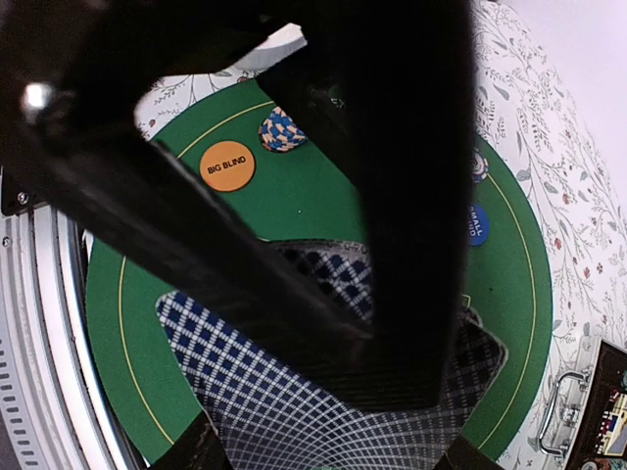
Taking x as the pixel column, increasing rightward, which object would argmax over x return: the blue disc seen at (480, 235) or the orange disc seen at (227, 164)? the blue disc
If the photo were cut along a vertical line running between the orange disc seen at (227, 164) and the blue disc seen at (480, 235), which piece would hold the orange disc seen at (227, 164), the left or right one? left
